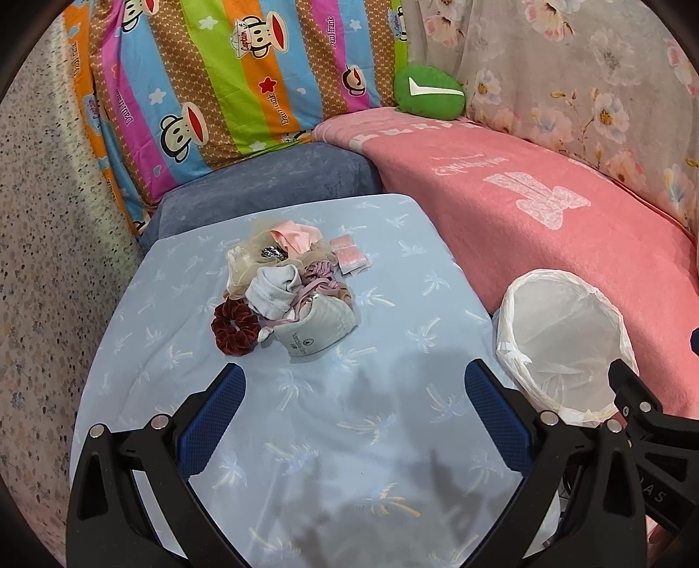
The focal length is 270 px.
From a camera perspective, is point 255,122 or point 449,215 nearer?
point 449,215

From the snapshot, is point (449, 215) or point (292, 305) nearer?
point (292, 305)

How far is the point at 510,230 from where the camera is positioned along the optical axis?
0.433m

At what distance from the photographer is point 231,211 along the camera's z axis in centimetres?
65.5

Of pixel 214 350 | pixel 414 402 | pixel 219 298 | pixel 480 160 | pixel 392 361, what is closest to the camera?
pixel 414 402

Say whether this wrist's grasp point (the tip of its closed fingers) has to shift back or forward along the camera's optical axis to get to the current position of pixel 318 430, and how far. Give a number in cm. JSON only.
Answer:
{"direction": "forward", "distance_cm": 10.9}

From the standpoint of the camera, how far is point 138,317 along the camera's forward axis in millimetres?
370

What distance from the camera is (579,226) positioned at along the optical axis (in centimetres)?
39.1

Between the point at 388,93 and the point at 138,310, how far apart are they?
4.288 ft

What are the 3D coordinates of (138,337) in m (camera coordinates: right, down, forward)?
(-0.366, 0.087, 0.338)

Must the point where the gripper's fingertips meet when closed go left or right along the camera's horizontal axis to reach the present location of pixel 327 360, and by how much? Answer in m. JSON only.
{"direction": "left", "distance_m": 0.032}

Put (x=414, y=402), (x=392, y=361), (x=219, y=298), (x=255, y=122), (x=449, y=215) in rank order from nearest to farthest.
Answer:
(x=414, y=402)
(x=392, y=361)
(x=219, y=298)
(x=449, y=215)
(x=255, y=122)

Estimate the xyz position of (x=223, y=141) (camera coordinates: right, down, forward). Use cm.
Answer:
(-49.6, -53.8, 81.2)

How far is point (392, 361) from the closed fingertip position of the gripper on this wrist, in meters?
0.174

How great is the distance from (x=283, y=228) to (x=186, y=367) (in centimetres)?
23.2

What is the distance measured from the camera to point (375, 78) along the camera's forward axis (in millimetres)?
957

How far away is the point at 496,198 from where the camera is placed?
0.463 metres

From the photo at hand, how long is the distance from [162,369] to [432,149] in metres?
0.805

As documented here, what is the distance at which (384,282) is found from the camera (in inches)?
15.12

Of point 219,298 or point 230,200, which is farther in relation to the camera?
point 230,200

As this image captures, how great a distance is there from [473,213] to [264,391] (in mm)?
491

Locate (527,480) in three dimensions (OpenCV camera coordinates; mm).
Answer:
(42, 48, 42)

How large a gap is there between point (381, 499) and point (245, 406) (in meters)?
0.174

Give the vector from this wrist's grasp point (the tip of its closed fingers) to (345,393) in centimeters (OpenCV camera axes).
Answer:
(-1.1, 7.9, 13.7)

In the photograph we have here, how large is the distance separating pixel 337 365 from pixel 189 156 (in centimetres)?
94.3

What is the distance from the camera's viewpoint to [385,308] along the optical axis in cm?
34.9

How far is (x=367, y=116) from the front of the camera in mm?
996
